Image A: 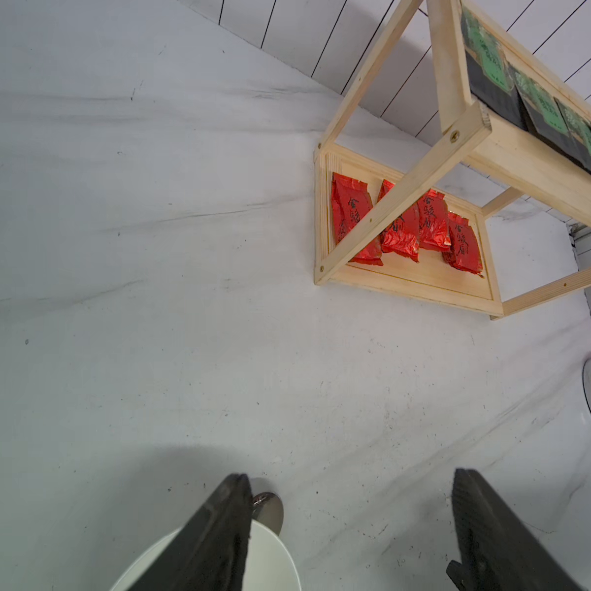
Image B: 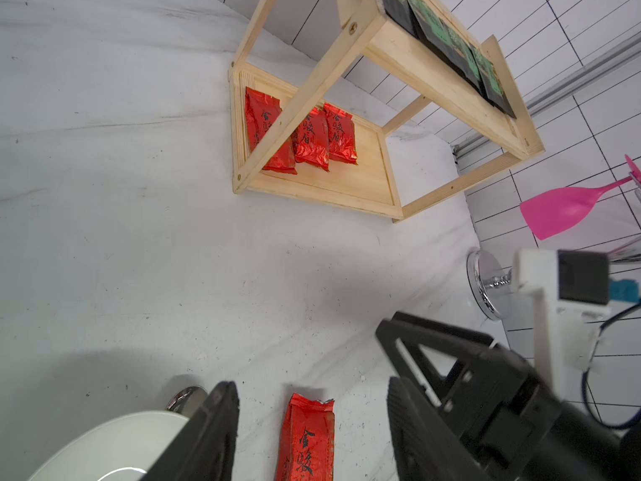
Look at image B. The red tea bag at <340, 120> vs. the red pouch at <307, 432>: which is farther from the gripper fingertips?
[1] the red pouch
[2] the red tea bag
2
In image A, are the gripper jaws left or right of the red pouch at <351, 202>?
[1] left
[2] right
1
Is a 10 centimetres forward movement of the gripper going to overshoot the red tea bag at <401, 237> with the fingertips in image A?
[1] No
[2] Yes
1
